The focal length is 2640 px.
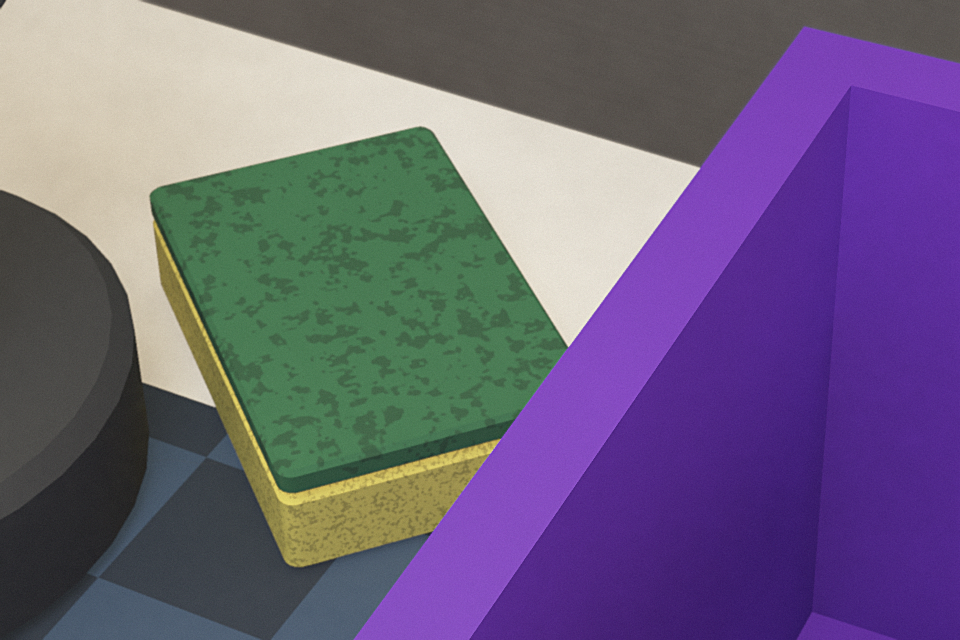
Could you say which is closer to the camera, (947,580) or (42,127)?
(947,580)

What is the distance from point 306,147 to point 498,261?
0.095 m

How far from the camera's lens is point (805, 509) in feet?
1.514

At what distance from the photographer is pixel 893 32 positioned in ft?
2.493

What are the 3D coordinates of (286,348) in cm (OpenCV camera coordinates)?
(-3.8, 0.6, 51.5)

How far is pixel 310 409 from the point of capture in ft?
1.642

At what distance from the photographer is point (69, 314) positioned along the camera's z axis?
51.1cm

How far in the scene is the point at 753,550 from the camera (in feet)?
1.431

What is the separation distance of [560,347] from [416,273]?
0.123ft

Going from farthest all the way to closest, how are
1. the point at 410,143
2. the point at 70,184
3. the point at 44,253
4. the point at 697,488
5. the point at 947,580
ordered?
the point at 70,184
the point at 410,143
the point at 44,253
the point at 947,580
the point at 697,488

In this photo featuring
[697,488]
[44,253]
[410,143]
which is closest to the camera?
[697,488]

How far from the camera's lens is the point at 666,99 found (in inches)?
32.17

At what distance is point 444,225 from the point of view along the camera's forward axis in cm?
54.4

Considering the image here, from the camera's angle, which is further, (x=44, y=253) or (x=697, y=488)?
(x=44, y=253)

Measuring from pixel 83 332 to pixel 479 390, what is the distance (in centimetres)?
7.7

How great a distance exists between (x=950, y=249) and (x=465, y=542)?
0.405 ft

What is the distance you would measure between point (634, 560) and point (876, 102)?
87 mm

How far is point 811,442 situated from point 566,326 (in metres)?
0.116

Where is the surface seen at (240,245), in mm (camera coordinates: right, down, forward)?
(-49, -15, 541)

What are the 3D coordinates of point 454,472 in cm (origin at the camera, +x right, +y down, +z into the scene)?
(-0.5, 2.9, 50.1)

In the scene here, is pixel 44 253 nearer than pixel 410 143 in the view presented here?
Yes

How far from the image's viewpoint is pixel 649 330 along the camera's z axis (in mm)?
368

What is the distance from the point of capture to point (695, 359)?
377mm
